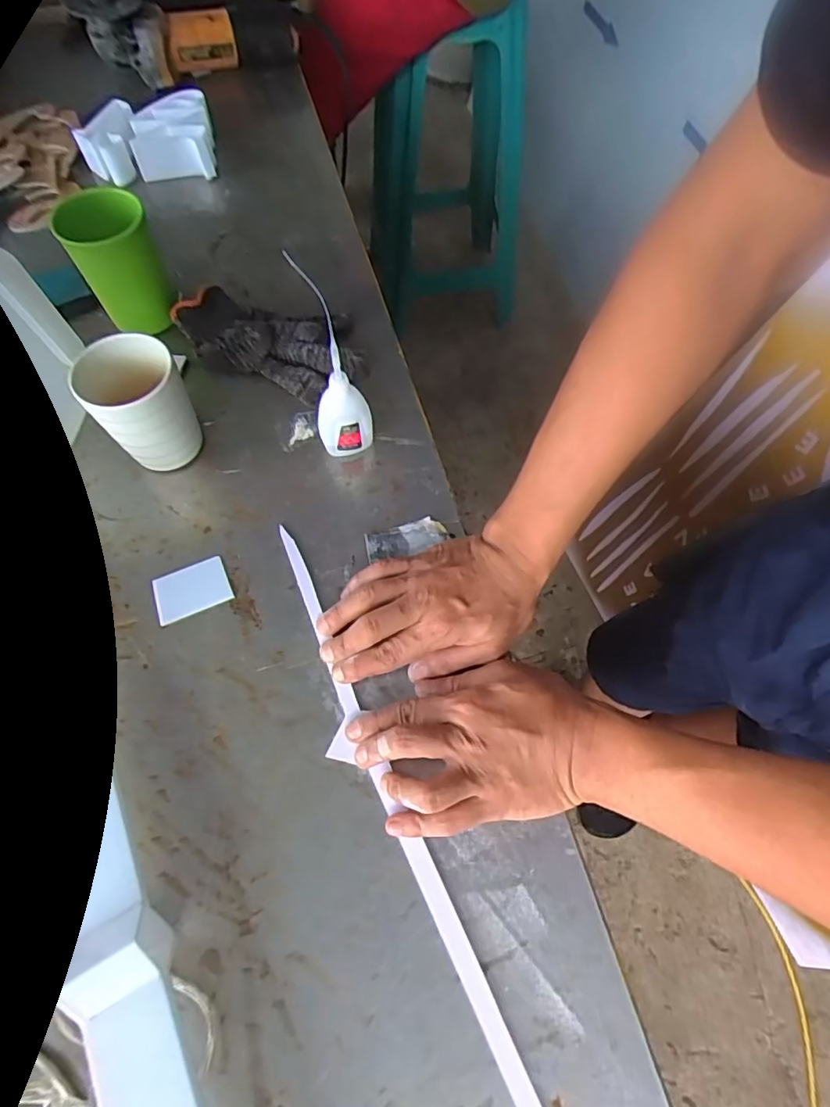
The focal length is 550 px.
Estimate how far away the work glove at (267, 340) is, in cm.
51.5
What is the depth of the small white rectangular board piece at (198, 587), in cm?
42.1
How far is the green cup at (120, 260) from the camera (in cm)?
49.6
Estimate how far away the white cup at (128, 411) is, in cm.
44.1
